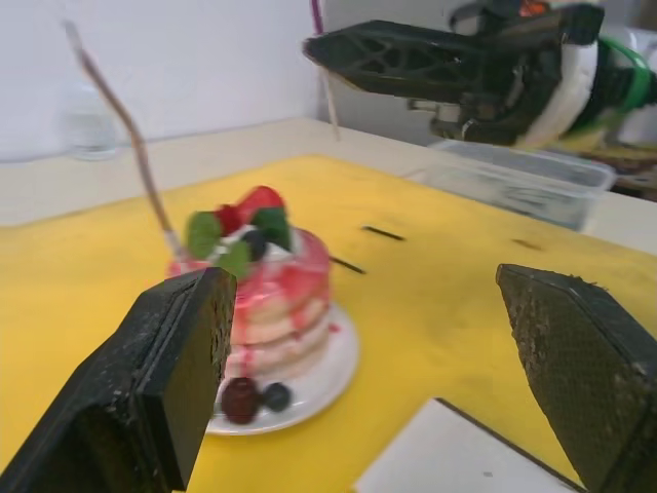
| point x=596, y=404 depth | 6.6 centimeters. |
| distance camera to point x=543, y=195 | 50.5 centimeters. |
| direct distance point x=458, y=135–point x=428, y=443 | 14.7 centimeters. |
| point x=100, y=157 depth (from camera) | 59.1 centimeters. |
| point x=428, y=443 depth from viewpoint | 18.6 centimeters. |
